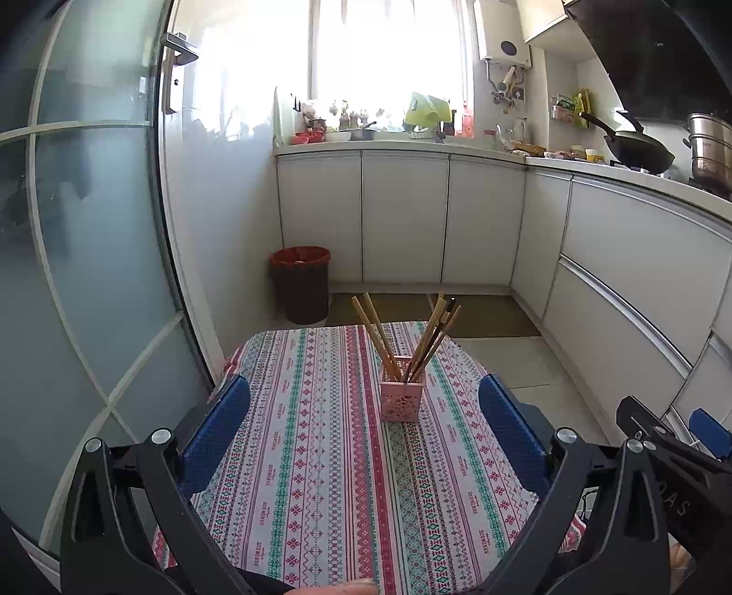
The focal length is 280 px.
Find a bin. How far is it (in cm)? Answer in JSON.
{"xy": [298, 269], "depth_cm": 111.7}
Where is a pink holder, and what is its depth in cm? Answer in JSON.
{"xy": [400, 399], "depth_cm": 45.3}
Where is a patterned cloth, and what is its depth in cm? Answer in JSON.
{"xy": [321, 492], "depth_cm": 35.2}
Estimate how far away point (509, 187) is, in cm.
117.1
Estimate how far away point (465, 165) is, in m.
1.146
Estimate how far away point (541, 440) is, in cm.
6.6
